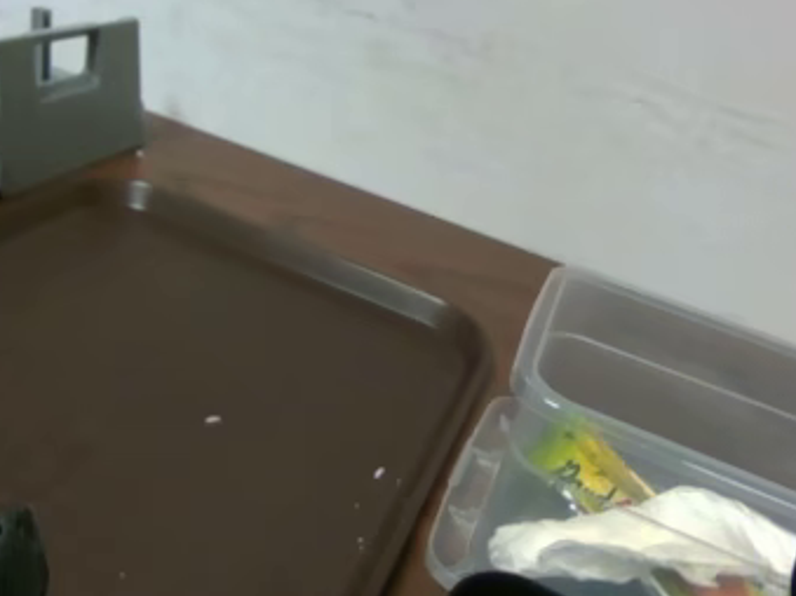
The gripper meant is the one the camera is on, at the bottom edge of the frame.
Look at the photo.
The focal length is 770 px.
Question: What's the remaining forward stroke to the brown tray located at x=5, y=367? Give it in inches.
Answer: Close to 9.2 inches.

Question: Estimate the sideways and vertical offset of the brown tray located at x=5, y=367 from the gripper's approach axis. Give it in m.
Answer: It's 0.189 meters to the left and 0.105 meters down in the gripper's frame.

